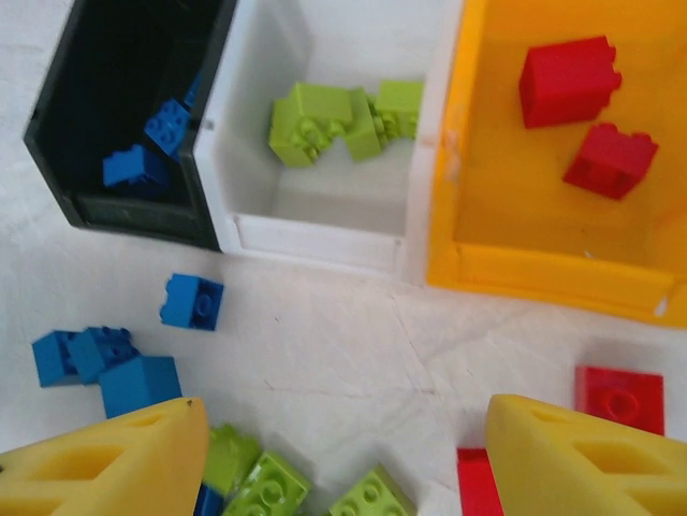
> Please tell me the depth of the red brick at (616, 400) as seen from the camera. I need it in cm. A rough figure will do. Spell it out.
nineteen centimetres
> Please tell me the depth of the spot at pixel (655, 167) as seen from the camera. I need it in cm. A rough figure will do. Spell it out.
twenty-two centimetres
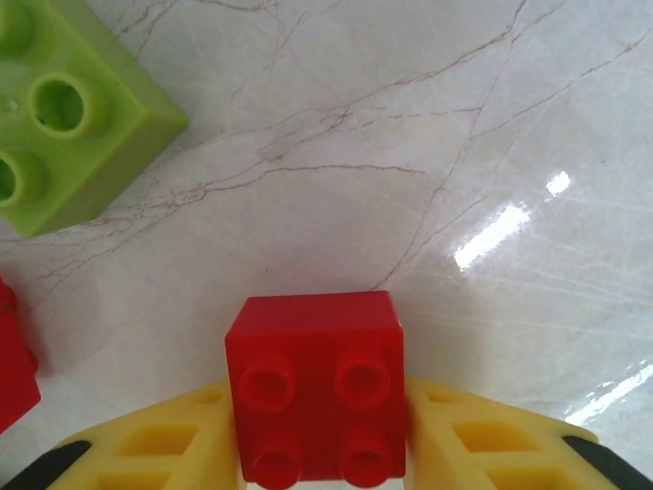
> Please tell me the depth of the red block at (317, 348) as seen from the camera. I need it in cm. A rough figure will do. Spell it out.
seven centimetres
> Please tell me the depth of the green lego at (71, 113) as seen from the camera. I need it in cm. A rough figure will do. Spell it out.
six centimetres
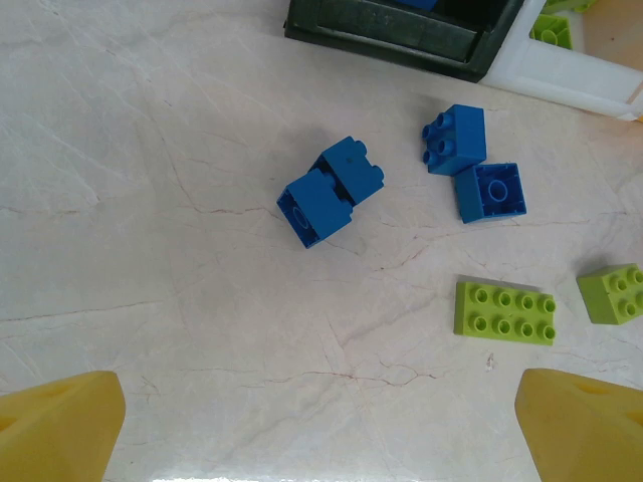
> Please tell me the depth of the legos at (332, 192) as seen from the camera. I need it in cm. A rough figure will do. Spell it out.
nineteen centimetres
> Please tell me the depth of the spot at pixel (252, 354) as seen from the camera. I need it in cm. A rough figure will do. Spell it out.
twenty centimetres
